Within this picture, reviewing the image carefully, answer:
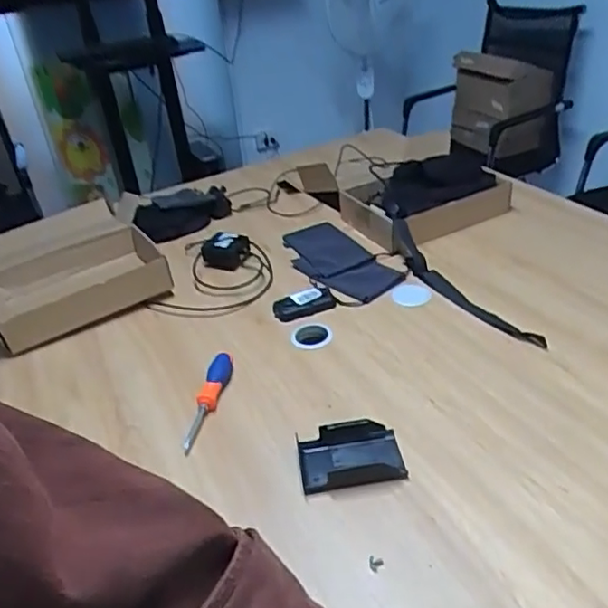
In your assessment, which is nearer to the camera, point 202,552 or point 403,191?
point 202,552

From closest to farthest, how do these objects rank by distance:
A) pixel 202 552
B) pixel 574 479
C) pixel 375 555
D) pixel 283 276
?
pixel 202 552, pixel 375 555, pixel 574 479, pixel 283 276

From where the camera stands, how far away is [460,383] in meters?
0.885

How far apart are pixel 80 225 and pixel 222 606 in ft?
4.183

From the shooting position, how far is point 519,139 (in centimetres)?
246.5

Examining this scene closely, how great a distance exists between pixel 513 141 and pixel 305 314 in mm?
1774

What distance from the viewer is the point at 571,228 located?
48.30 inches

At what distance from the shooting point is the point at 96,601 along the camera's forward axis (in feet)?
0.849

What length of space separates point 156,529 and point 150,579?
0.087 feet

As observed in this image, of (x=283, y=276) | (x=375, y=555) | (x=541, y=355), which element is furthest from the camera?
(x=283, y=276)

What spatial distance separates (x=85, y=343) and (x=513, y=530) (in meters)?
0.787

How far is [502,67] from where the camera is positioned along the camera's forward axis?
7.923ft

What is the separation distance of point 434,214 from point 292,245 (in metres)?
0.305

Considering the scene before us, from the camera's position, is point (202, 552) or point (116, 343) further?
point (116, 343)

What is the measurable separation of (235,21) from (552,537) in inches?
97.21

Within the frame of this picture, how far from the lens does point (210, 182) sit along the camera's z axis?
161.5cm

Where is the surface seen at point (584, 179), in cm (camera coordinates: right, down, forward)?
(103.7, -46.1, 221.4)

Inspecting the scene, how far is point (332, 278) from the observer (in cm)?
117.5

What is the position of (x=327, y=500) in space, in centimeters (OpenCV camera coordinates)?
(2.9, 24.0, 72.8)

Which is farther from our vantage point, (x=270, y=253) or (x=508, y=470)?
(x=270, y=253)

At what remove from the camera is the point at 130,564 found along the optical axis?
0.915 ft

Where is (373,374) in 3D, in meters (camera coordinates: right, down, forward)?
(0.107, 0.109, 0.926)

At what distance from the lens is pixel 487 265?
4.116 feet
